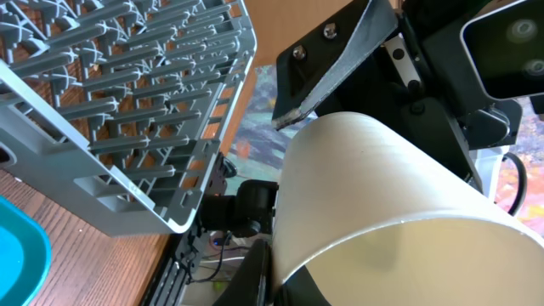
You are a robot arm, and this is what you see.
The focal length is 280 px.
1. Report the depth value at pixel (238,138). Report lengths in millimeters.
Estimated at 1034 mm.
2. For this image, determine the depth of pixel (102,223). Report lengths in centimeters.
Close to 31.7 cm.
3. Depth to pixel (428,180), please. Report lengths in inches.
Somewhere near 3.1 in.
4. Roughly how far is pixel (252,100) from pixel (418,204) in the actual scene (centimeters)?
Roughly 90.5 cm in a straight line.
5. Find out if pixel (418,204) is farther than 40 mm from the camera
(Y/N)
Y.
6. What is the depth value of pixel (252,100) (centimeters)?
About 94.7 cm from the camera.
